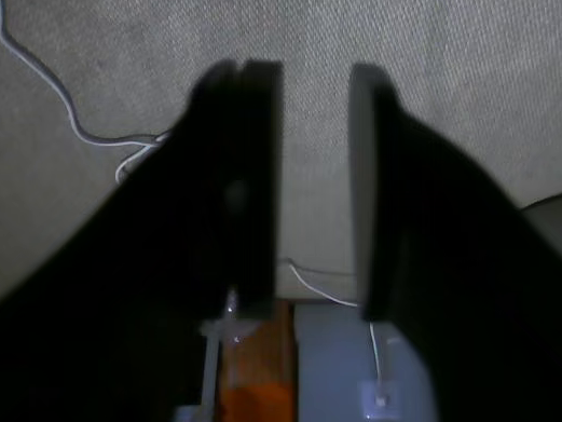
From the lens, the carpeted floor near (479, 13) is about 723 mm away.
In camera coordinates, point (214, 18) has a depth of 731 mm.
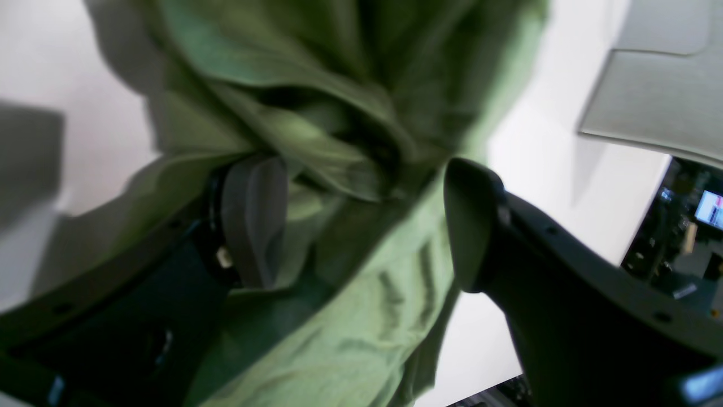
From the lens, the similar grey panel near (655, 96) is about 359 mm away.
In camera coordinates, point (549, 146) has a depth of 369 mm.
